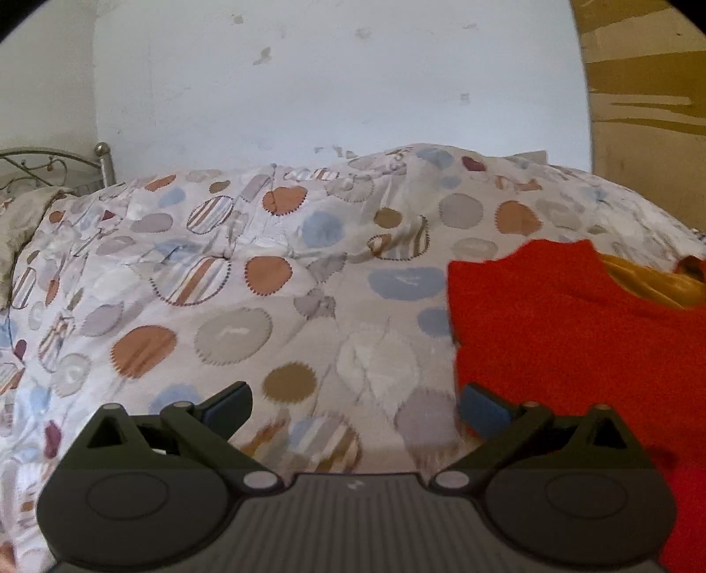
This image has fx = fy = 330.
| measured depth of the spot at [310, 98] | 108.6 cm |
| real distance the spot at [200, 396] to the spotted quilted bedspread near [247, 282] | 13.7 cm |
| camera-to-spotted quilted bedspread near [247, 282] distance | 31.2 cm |
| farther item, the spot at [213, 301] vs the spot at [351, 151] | the spot at [351, 151] |
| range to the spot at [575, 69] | 89.2 cm |
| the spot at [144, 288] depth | 28.7 cm |
